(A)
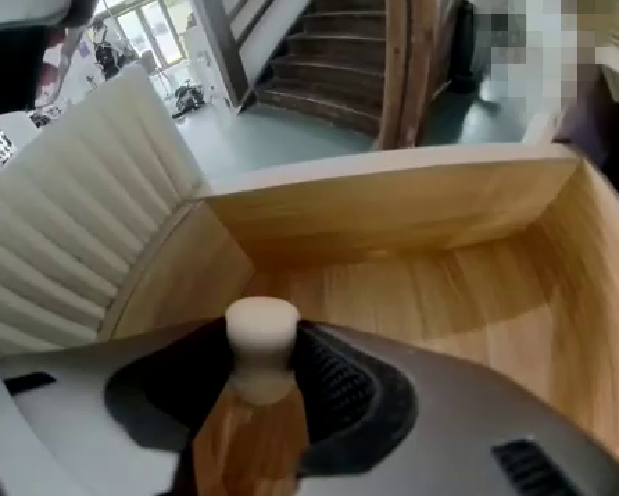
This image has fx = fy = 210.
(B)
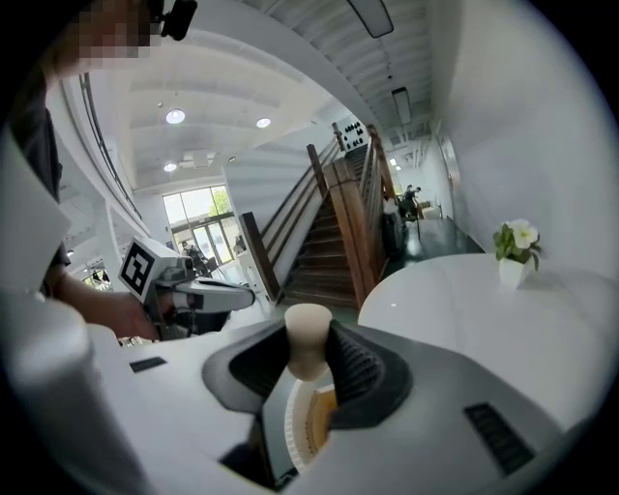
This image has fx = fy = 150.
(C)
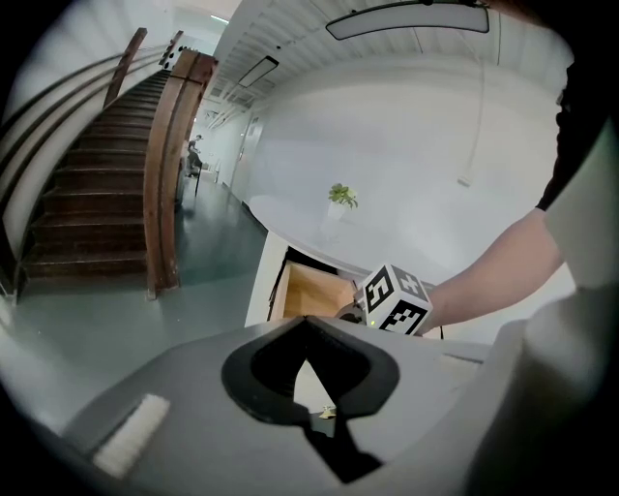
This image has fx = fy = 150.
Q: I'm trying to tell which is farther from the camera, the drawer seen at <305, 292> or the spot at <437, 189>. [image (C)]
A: The spot at <437, 189>
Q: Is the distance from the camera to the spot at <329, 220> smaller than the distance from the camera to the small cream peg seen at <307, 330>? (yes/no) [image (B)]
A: No
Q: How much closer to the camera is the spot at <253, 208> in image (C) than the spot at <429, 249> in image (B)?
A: 1697 millimeters
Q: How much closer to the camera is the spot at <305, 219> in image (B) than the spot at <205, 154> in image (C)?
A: 1179 millimeters
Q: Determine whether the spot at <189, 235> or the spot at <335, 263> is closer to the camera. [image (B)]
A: The spot at <335, 263>
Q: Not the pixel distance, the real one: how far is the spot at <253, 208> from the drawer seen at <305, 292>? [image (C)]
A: About 299 millimeters
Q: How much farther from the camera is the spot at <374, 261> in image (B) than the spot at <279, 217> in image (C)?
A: 706 millimeters
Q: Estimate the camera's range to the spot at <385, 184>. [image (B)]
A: About 2339 millimeters
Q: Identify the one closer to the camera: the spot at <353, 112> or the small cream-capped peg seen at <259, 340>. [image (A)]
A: The small cream-capped peg seen at <259, 340>
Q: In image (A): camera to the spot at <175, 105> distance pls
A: About 1638 millimeters
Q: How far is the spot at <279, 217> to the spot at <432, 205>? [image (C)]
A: About 1047 millimeters
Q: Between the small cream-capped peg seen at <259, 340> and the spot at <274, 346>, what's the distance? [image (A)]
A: About 7 millimeters
